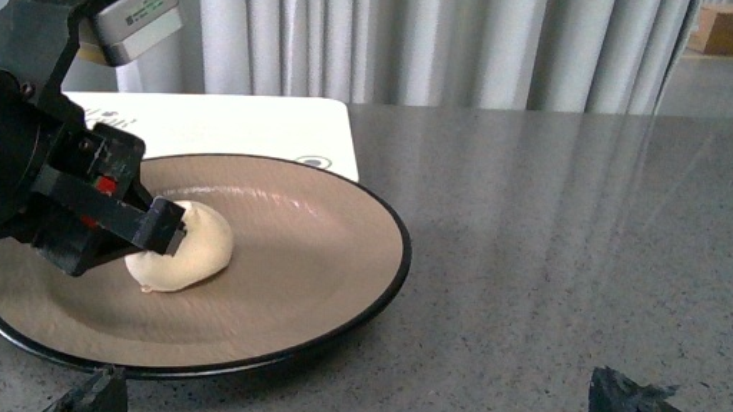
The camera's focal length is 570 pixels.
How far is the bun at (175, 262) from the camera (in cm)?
30.1
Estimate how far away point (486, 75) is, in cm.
70.7
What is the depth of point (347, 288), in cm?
28.0
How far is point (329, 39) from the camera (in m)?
0.67
